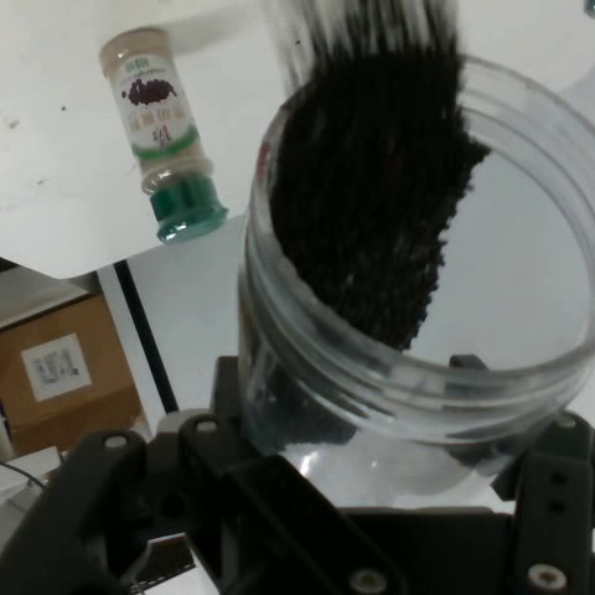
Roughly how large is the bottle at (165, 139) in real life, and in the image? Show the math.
True span ≈ 10.6 cm
Opposite edges: (129, 31), (197, 236)
Apparent span = √((197 − 129)² + (236 − 31)²) = 216 px
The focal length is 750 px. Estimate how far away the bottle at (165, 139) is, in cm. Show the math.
Distance = focal length × true span / apparent span = 750 × 10.6 / 216 = 36.8 cm
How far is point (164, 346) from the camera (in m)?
1.00
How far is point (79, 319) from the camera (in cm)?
127.1
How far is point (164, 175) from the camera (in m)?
0.37
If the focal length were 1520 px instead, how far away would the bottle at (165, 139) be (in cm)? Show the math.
Distance = focal length × true span / apparent span = 1520 × 10.6 / 216 = 74.6 cm
